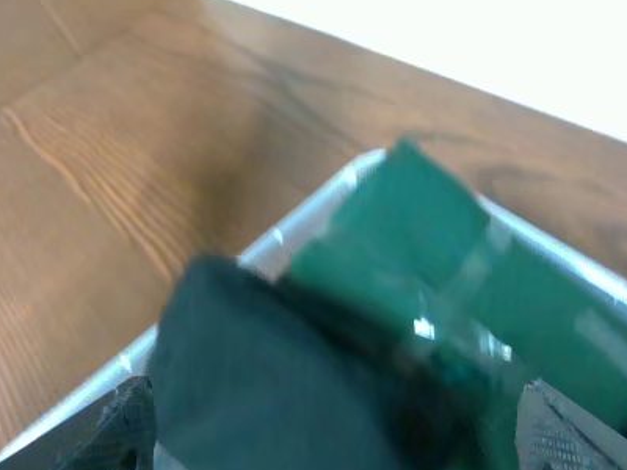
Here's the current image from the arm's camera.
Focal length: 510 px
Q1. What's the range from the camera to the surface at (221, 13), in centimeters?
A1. 73.4

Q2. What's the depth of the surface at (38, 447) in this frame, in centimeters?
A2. 6.8

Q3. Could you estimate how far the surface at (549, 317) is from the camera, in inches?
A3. 8.3

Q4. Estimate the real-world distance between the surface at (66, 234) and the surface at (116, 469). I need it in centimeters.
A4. 49.9

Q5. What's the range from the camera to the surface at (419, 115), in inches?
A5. 20.1

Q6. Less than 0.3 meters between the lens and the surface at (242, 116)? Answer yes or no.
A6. No

